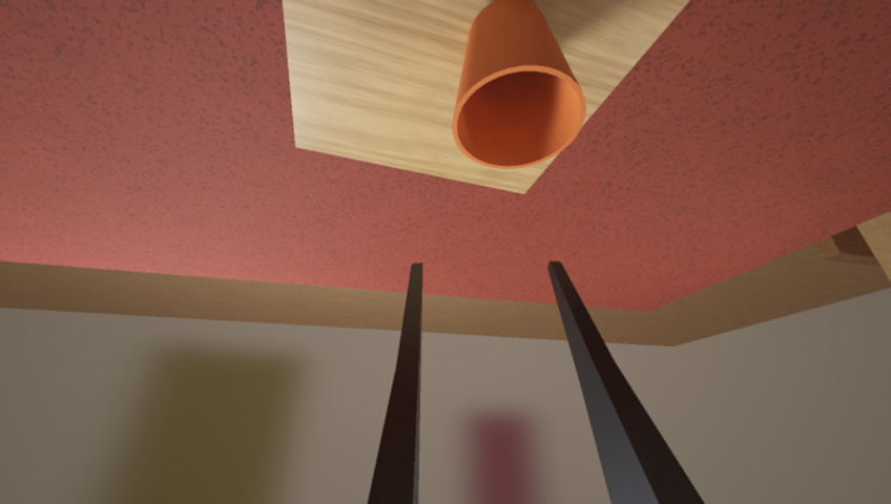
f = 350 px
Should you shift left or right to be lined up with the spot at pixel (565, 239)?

right

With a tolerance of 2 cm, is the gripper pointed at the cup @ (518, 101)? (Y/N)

N

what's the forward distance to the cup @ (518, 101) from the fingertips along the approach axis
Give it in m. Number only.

0.168

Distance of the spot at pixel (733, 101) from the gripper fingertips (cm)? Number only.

31.3

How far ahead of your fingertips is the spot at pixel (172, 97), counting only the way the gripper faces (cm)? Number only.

21.6

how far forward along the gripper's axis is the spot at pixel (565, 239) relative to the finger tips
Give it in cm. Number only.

29.1

